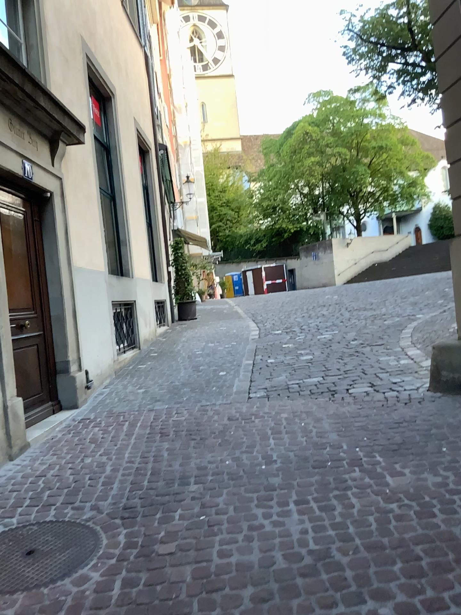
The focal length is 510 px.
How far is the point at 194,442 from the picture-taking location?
4.02 meters

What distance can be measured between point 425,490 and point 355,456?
64cm

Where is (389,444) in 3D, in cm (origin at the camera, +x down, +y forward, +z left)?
(99, 355, -110)

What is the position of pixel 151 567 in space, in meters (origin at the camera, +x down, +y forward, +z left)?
(1.25, 2.41, 0.37)

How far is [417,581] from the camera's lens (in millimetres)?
2070

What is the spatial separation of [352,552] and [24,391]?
3.45 metres

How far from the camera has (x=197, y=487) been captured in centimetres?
320

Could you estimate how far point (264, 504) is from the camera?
9.44 feet

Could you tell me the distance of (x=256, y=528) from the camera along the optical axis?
2627mm

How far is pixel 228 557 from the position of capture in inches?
94.6

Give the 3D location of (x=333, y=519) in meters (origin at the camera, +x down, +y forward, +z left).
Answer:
(1.11, 2.61, -0.53)

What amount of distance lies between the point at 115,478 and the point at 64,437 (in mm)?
1122

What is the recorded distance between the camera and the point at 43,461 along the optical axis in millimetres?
3861

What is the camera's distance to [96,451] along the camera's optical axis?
13.1ft

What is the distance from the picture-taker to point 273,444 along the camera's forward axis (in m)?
3.79
